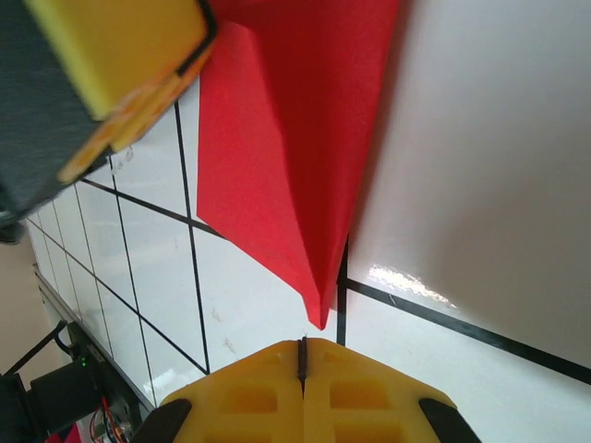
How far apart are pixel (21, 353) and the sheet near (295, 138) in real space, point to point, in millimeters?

Close to 772mm.

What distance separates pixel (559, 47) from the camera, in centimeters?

Looks like 7.1cm.

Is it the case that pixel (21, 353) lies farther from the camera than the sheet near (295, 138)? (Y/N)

Y.

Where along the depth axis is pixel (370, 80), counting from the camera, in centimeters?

The camera is 9.5cm from pixel (370, 80).

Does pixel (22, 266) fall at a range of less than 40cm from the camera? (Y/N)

N.

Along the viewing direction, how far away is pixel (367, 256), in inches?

Depth: 4.6in.

